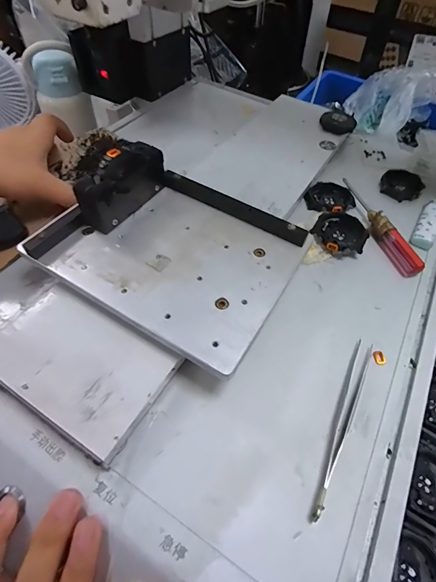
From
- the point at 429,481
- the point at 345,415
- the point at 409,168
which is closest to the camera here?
the point at 345,415

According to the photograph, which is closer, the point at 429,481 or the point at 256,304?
the point at 256,304

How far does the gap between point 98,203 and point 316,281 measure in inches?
7.87

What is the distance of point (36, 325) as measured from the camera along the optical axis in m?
0.263

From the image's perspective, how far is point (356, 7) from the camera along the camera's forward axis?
635 millimetres

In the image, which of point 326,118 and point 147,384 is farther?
point 326,118

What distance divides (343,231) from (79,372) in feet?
0.881

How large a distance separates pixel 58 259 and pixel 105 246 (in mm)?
36

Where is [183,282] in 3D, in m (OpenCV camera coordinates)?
(-0.026, -0.008, 0.263)

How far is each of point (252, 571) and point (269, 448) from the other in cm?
6.2

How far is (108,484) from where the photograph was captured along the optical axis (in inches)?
8.88

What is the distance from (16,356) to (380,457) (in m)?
0.258

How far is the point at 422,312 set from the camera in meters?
0.305

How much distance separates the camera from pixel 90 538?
21.0cm

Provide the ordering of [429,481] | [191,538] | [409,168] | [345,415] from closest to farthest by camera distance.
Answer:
[191,538] → [345,415] → [429,481] → [409,168]

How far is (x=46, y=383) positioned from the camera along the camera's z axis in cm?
23.7

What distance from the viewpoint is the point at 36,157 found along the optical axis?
1.017 ft

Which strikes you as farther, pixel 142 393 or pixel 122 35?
pixel 122 35

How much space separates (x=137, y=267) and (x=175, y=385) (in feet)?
0.306

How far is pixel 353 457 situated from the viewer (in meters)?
0.236

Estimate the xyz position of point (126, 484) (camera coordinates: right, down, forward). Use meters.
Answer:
(-0.055, 0.116, 0.225)

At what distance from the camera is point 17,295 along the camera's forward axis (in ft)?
0.982

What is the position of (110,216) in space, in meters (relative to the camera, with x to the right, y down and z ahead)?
(-0.088, -0.063, 0.280)
